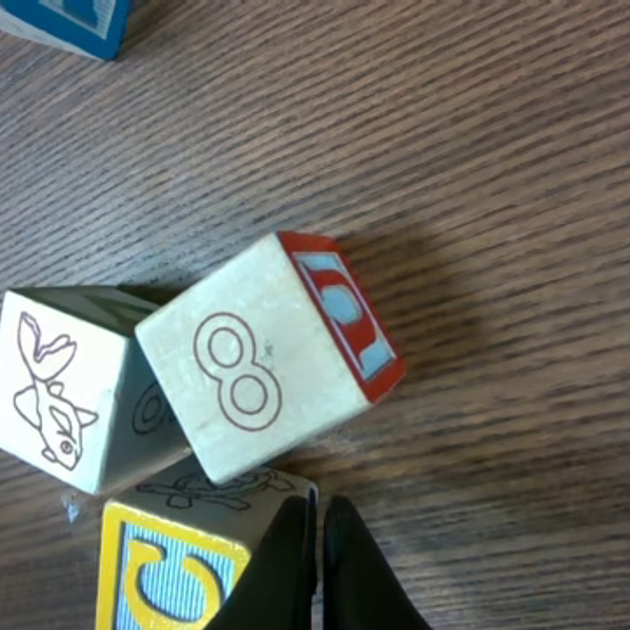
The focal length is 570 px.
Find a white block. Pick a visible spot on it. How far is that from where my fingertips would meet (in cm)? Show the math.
Where the fingertips would meet: pixel (316, 522), depth ≈ 9.5 cm
White block: pixel (237, 366), depth ≈ 8.7 cm
Ahead = object depth - fingertip depth = 8.7 - 9.5 = -0.8 cm
Right of the fingertips ≈ -1.2 cm
Down from the fingertips ≈ -2.7 cm
Total distance = √(ahead² + right² + down²) = √((-0.8)² + (-1.2)² + (-2.7)²) = 3.1 cm
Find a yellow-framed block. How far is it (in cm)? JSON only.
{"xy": [170, 578], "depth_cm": 9.5}
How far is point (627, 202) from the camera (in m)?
0.093
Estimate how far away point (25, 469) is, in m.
0.145
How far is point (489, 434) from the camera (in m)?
0.104
